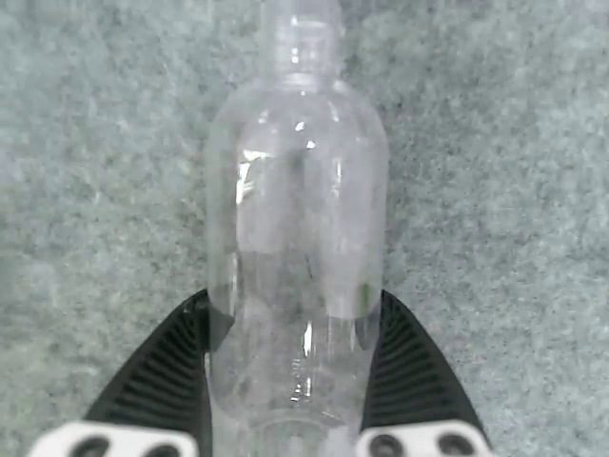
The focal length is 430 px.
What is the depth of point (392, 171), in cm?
12.3
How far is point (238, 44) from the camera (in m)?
0.115
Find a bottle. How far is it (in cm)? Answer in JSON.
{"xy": [297, 154], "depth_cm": 10.9}
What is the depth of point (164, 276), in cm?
12.2
